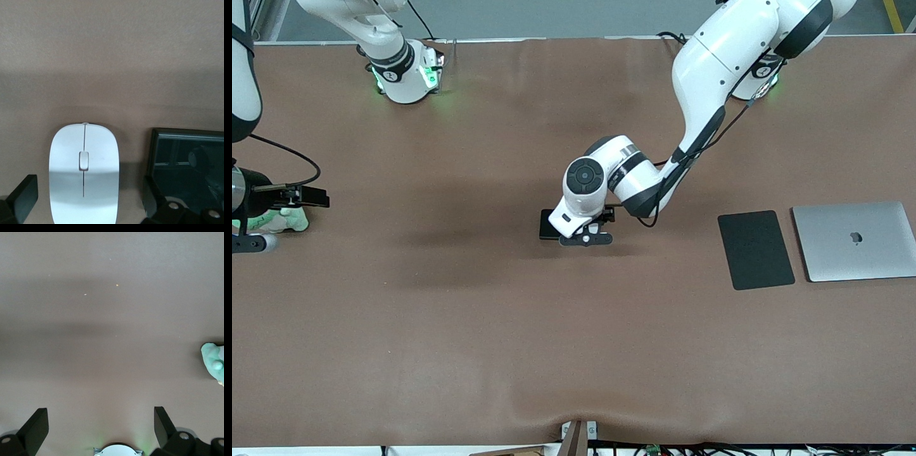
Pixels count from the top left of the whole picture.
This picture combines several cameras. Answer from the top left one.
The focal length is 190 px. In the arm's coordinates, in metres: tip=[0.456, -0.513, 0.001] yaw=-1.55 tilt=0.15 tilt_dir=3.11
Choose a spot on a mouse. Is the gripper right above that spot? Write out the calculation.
Mouse: pixel (84, 174)
Going straight down, the gripper lands at: (90, 185)
Gap right in the picture ≈ -0.002 m
Gap up in the picture ≈ 0.023 m
Picture right, in the arm's axes = (cos(yaw), sin(yaw)) = (cos(-1.55), sin(-1.55)) = (0.021, -1.000)
Picture up, in the arm's axes = (-sin(yaw), cos(yaw)) = (1.000, 0.021)
Move = gap right × picture right + gap up × picture up = -0.002 × (0.021, -1.000) + 0.023 × (1.000, 0.021) = (0.023, 0.002) m
Goal = tip + move = (0.456, -0.513) + (0.023, 0.002) = (0.479, -0.511) m
Length of the move = √(0.023² + 0.002²) = 0.023 m
Lined up (within 0.02 m)? 0.023 ≥ 0.02, so no
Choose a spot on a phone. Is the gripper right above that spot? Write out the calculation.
Phone: pixel (195, 165)
Going straight down, the gripper lands at: (90, 185)
Gap right in the picture ≈ 0.088 m
Gap up in the picture ≈ 0.022 m
Picture right, in the arm's axes = (cos(yaw), sin(yaw)) = (cos(-1.55), sin(-1.55)) = (0.021, -1.000)
Picture up, in the arm's axes = (-sin(yaw), cos(yaw)) = (1.000, 0.021)
Move = gap right × picture right + gap up × picture up = 0.088 × (0.021, -1.000) + 0.022 × (1.000, 0.021) = (0.024, -0.088) m
Goal = tip + move = (0.456, -0.513) + (0.024, -0.088) = (0.480, -0.601) m
Length of the move = √(0.024² + (-0.088)²) = 0.091 m
Lined up (within 0.02 m)? 0.091 ≥ 0.02, so no
